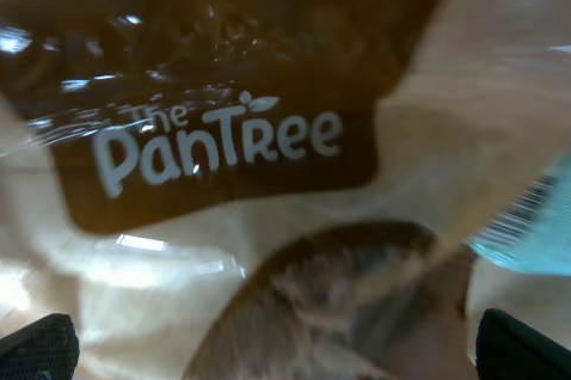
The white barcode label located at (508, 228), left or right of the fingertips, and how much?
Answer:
7.5 centimetres to the right
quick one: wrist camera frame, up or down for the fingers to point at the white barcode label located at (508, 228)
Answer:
Up
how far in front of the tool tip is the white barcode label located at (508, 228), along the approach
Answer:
~2.8 centimetres
